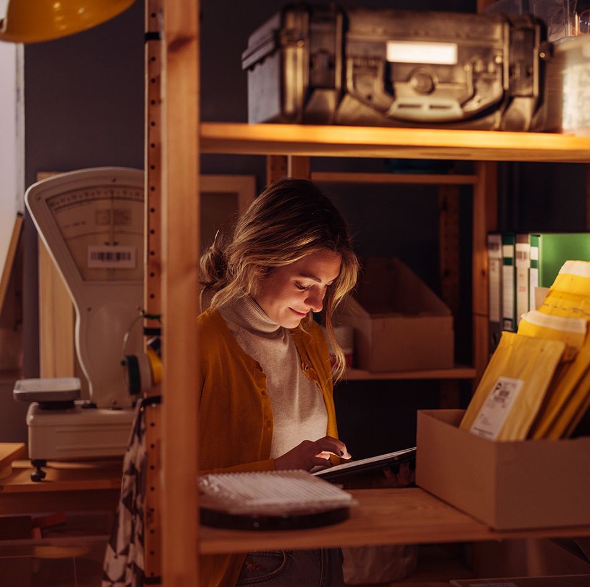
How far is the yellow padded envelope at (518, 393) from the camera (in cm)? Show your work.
Endpoints: (537, 338), (489, 439)
Physical size ≈ 15.7 cm
Size in the image = √((537 - 489)² + (439 - 338)²) = 112 px
Focal length ≈ 800 px
Depth = focal length · physical size / size in the image = 800 · 15.7 / 112 = 112.1 cm
